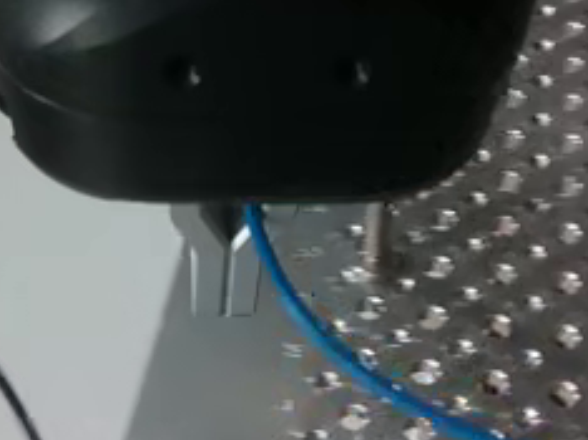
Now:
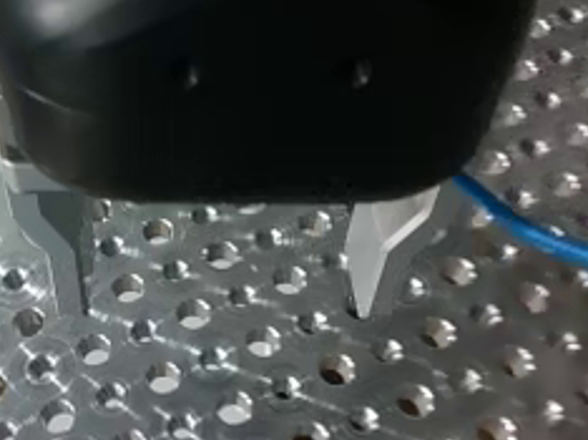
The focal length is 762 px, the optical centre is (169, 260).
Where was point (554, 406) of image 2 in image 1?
out of view
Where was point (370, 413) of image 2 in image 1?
out of view
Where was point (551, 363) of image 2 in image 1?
out of view
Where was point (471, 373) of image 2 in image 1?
out of view
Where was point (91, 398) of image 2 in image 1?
out of view
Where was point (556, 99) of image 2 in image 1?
out of view
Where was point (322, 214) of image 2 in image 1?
out of view
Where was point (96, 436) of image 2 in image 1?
out of view
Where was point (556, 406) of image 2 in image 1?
out of view
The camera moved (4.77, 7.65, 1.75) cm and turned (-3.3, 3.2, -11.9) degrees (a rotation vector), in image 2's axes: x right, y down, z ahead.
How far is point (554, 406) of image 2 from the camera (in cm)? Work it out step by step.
In image 1: out of view, so can't triangulate
Depth ≈ 19.0 cm
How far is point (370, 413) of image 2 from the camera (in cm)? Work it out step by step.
In image 1: out of view, so can't triangulate
Depth ≈ 19.1 cm
